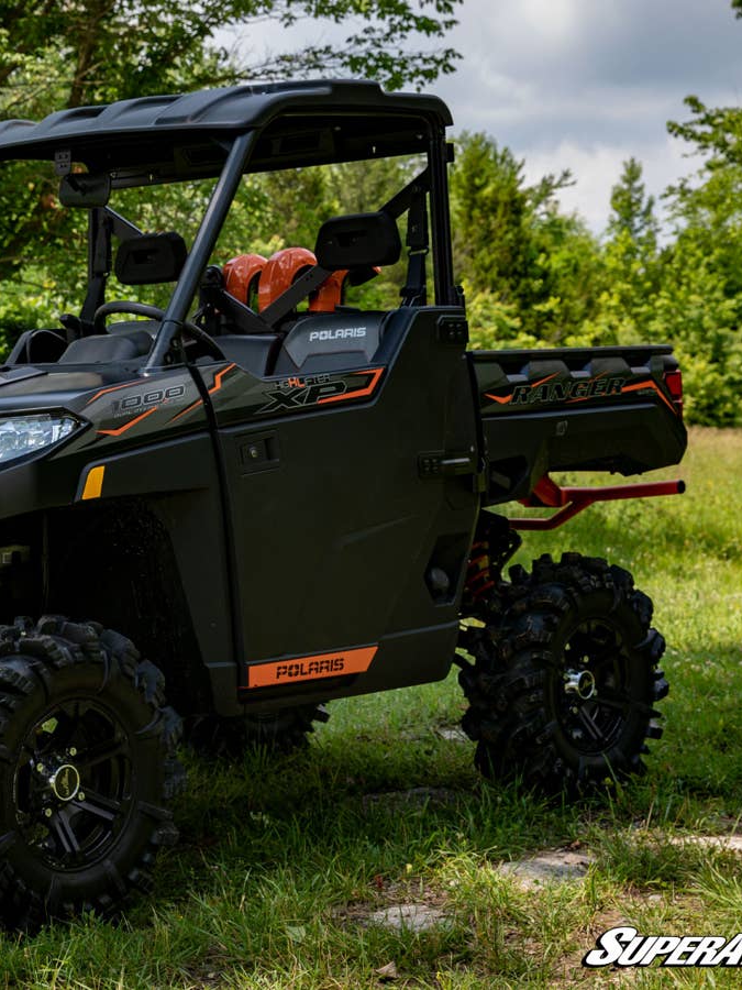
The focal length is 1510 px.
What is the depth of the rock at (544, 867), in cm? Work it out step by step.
Opposite edges: (501, 875), (588, 856)
Actual size ≈ 28.9 cm
Size in pixels = √((588 − 501)² + (875 − 856)²) = 89 px
Depth = focal length × actual size / size in pixels = 1510 × 28.9 / 89 = 490.3 cm
